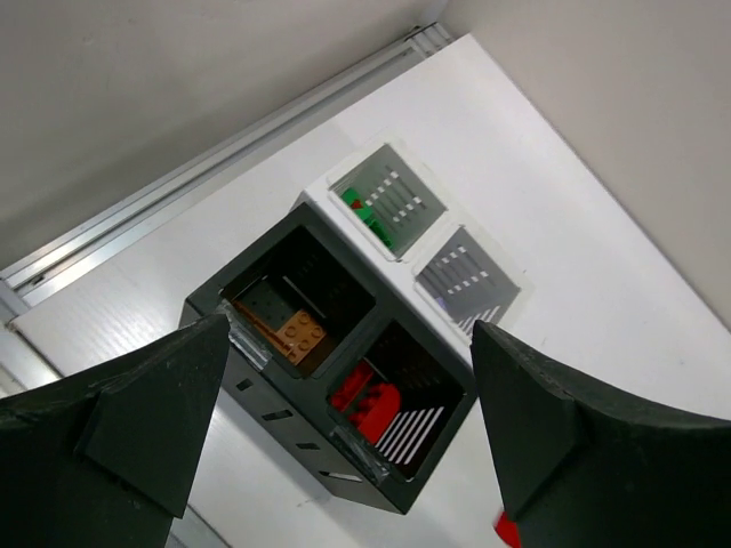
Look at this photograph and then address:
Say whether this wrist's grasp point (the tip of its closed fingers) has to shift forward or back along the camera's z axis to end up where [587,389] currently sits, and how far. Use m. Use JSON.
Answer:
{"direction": "back", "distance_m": 0.063}

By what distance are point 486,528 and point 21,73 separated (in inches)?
19.88

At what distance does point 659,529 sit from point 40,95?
344mm

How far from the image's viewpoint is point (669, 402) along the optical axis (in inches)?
23.76

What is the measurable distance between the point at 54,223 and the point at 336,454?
1.004ft

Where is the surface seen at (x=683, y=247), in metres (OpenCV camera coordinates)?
(0.496, -0.048, 0.693)

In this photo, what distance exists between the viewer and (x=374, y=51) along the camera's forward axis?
627 millimetres

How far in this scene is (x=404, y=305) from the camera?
1.048ft

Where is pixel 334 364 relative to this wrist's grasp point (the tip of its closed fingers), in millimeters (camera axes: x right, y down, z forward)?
(-14, 38, 134)

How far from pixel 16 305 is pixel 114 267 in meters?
0.074

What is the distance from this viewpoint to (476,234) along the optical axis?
0.373m

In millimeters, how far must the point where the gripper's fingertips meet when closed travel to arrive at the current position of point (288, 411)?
154

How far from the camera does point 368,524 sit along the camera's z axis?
38.6 cm

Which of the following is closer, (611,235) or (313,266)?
(313,266)

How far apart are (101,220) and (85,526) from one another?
38.6 cm

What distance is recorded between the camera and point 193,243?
0.404 metres

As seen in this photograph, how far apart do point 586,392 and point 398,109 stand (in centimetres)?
53.8

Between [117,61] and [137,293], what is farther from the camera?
[137,293]

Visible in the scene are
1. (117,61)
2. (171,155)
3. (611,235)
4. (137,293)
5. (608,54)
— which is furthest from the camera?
(611,235)

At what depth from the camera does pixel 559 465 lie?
0.081m

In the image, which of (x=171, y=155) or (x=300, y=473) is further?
(x=171, y=155)

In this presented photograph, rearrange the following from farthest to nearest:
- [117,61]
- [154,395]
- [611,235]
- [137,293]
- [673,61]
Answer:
[611,235]
[673,61]
[137,293]
[117,61]
[154,395]

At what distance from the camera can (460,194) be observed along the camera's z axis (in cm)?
56.5

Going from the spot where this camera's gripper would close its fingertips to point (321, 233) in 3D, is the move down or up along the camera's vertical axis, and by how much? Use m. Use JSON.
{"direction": "up", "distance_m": 0.047}

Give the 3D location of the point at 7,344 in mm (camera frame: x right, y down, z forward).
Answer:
(-267, 49, 330)

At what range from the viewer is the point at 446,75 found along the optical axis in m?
0.632

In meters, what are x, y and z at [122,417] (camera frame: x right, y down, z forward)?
(-0.047, 0.027, 0.087)
